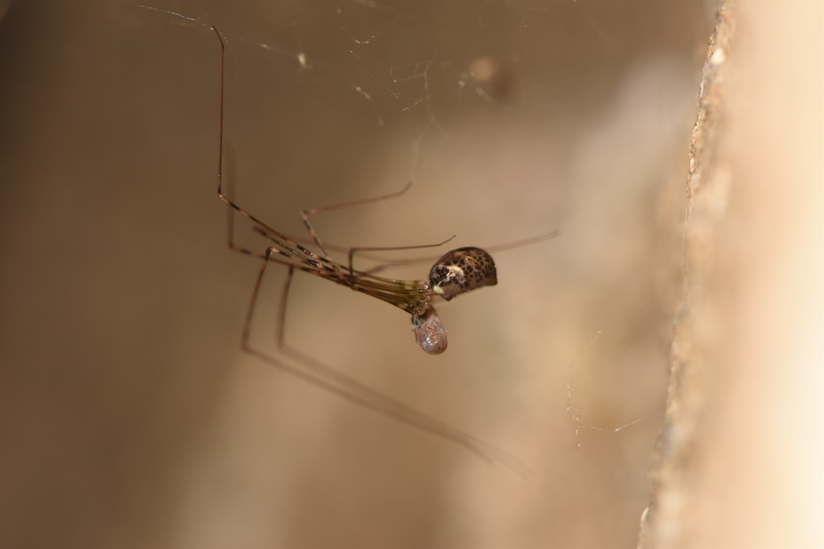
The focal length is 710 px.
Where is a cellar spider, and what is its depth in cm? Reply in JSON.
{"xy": [373, 285], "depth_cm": 4.0}
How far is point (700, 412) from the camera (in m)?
0.037
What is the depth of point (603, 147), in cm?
4.7
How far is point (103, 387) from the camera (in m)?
0.052
